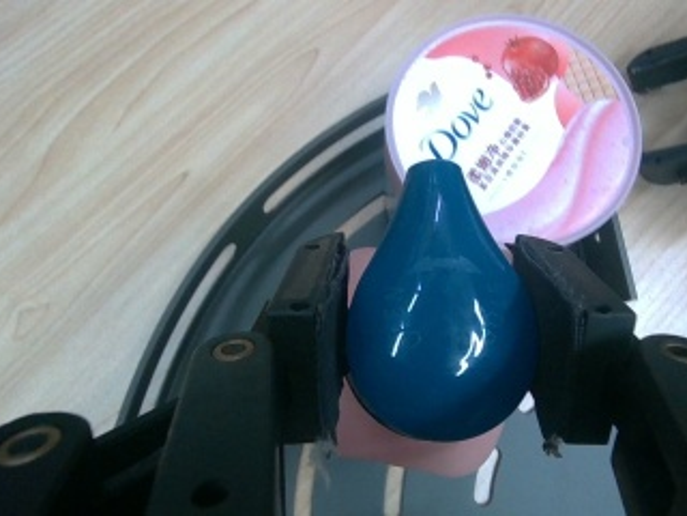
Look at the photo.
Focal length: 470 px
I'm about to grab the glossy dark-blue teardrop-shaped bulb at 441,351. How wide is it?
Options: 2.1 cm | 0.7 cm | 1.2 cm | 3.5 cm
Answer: 3.5 cm
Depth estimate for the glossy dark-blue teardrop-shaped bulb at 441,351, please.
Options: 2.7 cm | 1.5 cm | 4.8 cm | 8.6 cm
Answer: 8.6 cm
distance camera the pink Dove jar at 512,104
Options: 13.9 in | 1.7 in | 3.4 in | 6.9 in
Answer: 6.9 in
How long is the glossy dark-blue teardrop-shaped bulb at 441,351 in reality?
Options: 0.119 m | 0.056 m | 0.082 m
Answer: 0.056 m
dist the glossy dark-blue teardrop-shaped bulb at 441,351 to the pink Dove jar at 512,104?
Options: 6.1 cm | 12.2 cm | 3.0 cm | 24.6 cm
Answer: 12.2 cm
